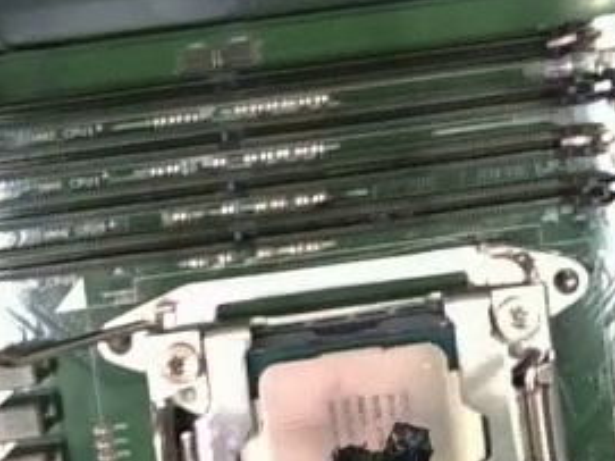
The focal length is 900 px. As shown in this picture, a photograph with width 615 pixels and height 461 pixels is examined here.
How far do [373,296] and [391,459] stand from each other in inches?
1.64

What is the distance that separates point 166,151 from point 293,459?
2.69 inches

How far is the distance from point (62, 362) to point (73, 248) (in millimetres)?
24

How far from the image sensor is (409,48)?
0.611ft

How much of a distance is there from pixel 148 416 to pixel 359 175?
68mm

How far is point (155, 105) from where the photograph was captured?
18.8 centimetres

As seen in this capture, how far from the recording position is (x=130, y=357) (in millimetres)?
194

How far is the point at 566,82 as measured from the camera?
184mm

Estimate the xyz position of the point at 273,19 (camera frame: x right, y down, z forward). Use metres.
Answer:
(-0.007, -0.044, 0.186)

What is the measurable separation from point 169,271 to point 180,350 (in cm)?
1.7

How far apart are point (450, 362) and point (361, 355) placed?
1.9 centimetres

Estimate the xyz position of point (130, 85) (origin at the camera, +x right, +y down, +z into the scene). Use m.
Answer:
(-0.037, -0.031, 0.188)

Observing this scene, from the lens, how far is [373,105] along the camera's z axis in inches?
7.38

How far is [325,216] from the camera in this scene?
0.623 ft

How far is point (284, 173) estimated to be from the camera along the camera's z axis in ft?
0.620

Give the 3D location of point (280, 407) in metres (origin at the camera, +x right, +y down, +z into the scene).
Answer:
(-0.005, 0.035, 0.187)

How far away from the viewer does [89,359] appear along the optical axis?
0.194m

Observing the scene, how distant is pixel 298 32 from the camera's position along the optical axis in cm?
18.6
